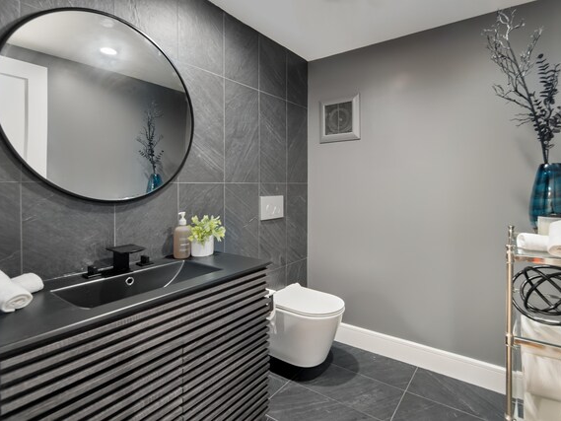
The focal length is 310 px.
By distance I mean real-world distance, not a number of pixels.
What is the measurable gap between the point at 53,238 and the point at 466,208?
2195mm

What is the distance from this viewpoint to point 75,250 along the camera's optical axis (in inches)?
51.3

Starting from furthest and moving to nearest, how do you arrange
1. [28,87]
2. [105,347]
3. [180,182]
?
1. [180,182]
2. [28,87]
3. [105,347]

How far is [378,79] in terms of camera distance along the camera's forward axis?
225cm

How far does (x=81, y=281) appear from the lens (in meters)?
1.23

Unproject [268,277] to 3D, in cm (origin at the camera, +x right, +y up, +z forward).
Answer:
(-8, -48, 224)

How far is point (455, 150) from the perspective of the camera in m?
1.97

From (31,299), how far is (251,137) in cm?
149

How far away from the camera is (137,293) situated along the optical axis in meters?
1.37

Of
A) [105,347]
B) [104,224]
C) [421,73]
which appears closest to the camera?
[105,347]

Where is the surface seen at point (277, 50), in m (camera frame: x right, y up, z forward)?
(-0.02, 1.18, 2.30)

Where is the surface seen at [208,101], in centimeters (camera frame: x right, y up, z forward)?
(-42, 63, 181)

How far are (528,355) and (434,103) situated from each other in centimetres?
156

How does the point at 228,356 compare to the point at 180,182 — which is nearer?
the point at 228,356

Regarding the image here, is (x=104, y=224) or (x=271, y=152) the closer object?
(x=104, y=224)

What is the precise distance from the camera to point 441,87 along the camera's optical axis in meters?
2.01

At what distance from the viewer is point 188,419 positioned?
3.80ft

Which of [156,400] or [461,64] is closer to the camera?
[156,400]

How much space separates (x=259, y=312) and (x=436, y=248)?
131 cm

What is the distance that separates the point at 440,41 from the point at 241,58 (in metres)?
1.31

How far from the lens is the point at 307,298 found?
213 centimetres

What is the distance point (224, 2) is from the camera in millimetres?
1812

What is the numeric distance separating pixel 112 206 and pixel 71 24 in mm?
748
